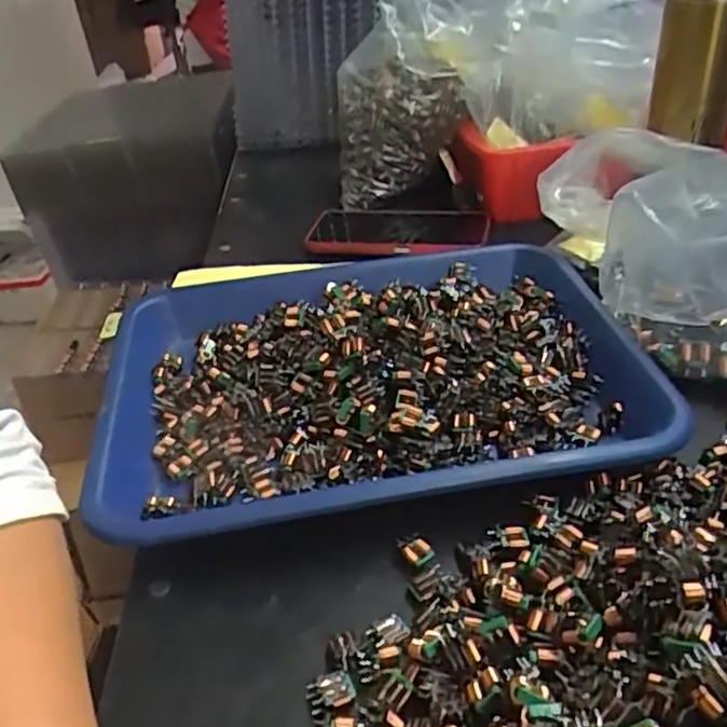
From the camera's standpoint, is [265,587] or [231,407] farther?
[231,407]

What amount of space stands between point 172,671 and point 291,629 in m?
0.057

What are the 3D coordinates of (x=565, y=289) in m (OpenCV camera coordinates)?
(0.150, -0.055, 0.527)

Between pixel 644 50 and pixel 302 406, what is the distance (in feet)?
1.544

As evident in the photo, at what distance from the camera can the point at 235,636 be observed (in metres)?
0.341

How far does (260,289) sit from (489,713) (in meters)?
0.367

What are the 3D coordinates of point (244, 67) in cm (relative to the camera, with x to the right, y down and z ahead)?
(-15.2, -37.8, 90.6)

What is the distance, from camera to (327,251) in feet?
2.104

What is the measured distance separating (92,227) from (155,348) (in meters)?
0.604

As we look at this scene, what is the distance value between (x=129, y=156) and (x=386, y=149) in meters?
0.463

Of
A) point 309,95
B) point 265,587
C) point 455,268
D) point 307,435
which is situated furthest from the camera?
point 309,95

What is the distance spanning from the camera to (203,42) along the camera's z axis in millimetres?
1753

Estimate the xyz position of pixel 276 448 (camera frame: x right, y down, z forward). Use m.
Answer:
(-0.053, 0.051, 0.431)

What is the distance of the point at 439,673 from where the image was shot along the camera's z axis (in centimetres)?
29.7

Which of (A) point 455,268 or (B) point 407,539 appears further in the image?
(A) point 455,268

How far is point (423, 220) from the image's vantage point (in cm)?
70.9

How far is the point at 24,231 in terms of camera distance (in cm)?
199.2

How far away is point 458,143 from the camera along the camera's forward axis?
687 mm

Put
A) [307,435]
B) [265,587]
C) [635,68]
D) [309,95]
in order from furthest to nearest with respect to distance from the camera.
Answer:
[309,95]
[635,68]
[307,435]
[265,587]

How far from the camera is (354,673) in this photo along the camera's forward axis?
1.038 feet

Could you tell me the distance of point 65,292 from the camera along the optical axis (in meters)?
1.054

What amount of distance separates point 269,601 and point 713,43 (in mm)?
500

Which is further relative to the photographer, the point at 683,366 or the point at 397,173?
the point at 397,173
